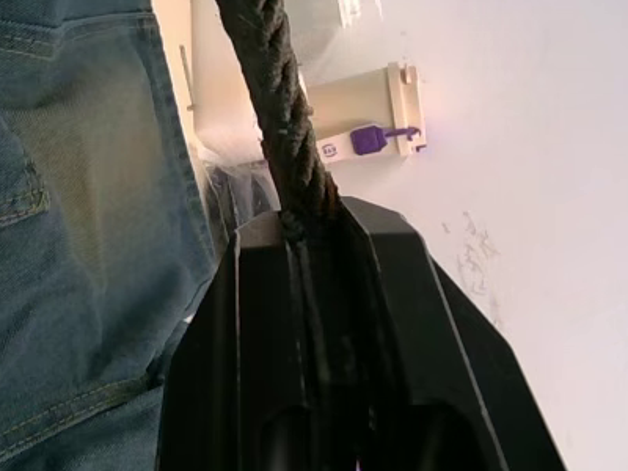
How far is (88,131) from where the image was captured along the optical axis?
29.2 cm

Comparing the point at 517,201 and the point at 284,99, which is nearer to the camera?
the point at 284,99

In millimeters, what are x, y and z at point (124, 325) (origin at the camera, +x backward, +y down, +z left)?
(-295, 44, 94)

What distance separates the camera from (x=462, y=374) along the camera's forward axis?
0.203 feet

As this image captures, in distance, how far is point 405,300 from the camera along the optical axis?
0.067 metres

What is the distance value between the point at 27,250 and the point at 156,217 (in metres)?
0.143

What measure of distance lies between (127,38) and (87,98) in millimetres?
68

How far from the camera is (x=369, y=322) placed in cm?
6.7

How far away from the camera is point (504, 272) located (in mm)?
619

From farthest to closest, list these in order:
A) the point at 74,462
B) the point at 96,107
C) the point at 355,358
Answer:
1. the point at 96,107
2. the point at 74,462
3. the point at 355,358

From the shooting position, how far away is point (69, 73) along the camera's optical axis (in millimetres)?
281

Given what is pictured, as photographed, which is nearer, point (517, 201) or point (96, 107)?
point (96, 107)

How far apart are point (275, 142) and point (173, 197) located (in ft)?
1.009

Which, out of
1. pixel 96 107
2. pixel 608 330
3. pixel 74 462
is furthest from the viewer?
pixel 608 330

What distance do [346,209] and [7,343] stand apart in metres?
0.168

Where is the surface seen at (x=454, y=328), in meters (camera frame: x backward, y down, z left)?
(-0.066, 0.010, -0.015)

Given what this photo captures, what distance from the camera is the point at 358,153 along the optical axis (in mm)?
548

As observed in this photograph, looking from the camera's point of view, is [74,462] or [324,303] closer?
[324,303]

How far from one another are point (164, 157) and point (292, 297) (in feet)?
1.053

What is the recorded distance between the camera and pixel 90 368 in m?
0.254

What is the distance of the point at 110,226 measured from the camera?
0.303 m

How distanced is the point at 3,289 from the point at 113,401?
0.086 meters

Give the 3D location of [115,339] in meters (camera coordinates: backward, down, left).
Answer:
(-0.282, 0.049, 0.094)
